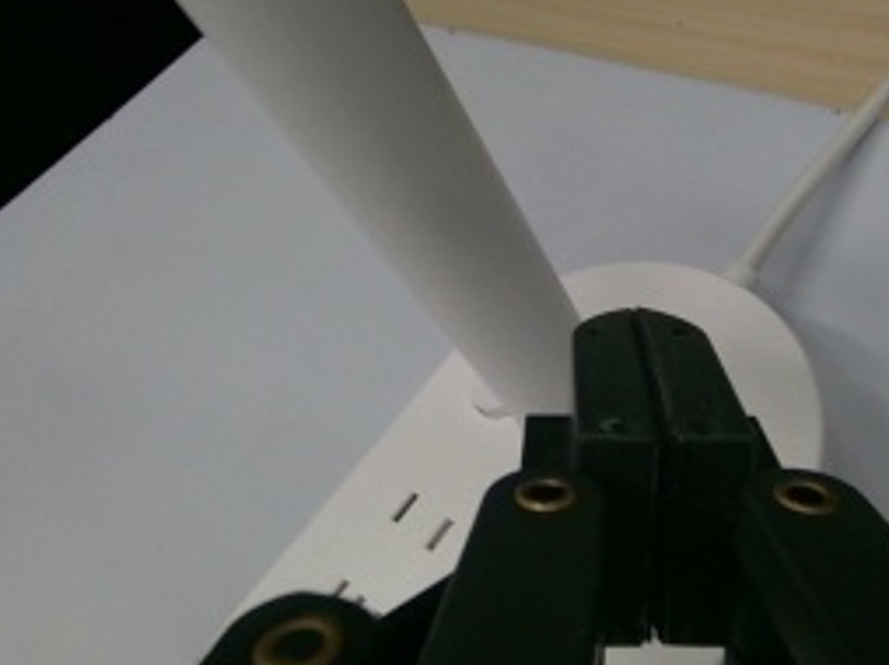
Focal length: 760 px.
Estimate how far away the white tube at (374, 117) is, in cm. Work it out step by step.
Real size ≈ 2.1 cm
Opposite edges: (313, 166), (439, 66)
Size in the image = sqrt((439 - 313)^2 + (166 - 66)^2) = 161 px
Distance from the camera = focal length * real size / size in the image = 760 * 2.1 / 161 = 9.9 cm
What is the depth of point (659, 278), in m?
0.189
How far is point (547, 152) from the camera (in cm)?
28.1
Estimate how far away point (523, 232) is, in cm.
12.0
